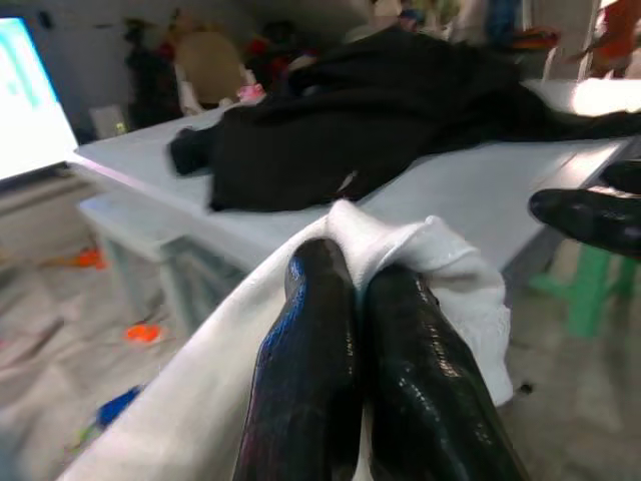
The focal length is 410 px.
camera to the white cloth near (420,250) distance pls
a: 82 mm
b: 40 mm
c: 9 mm
d: 19 mm
a
Tell me if pixel (253,301) is nearer to the camera than 220 mm.
a: No
b: Yes
b
Now determine: pixel (569,437) or pixel (561,165), which is farther from the camera?
a: pixel (561,165)
b: pixel (569,437)
b
Pixel (423,172) further away than pixel (387,259)?
a: No
b: Yes
b
Please tell me the depth of pixel (266,297) as seen from the camera.
a: 60 mm
b: 104 mm
b
How far are the white cloth near (420,250) and pixel (423,172) from each other?
a: 690 mm
b: 145 mm
c: 411 mm
d: 244 mm
c
In this picture, how far from the camera is pixel (246,205)?
a: 263 mm
b: 441 mm
b
Using depth, how far is pixel (246,205) from pixel (569,437)?
a: 1727 mm
b: 497 mm
c: 926 mm
d: 267 mm
c
